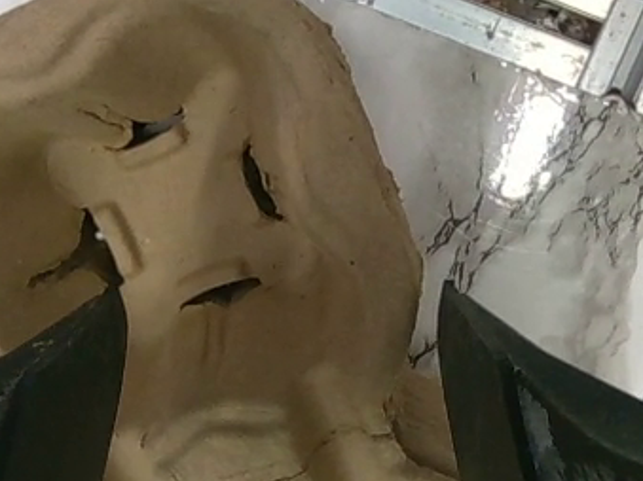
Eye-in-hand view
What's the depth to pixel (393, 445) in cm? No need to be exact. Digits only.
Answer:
15
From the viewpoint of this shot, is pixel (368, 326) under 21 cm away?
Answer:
yes
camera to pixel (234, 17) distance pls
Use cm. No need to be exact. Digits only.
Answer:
14
